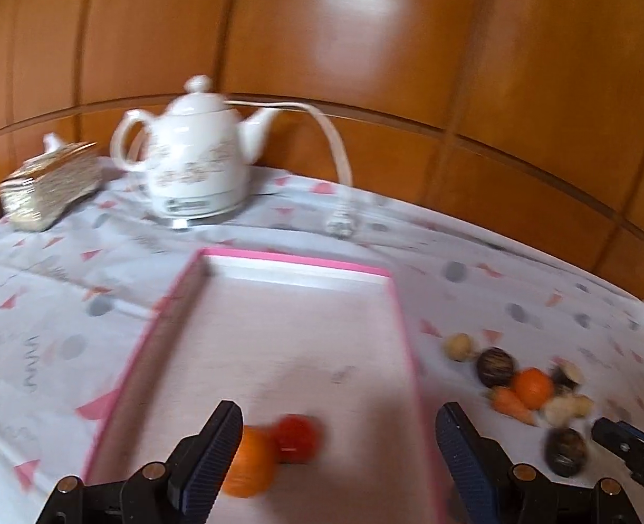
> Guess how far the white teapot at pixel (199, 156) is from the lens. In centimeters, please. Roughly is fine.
About 36 centimetres.
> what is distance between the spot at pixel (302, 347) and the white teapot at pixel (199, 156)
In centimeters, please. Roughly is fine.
About 26 centimetres.
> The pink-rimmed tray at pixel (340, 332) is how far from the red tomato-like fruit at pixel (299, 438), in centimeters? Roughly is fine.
About 12 centimetres.
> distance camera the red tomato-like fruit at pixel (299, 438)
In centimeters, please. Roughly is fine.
About 16 centimetres.
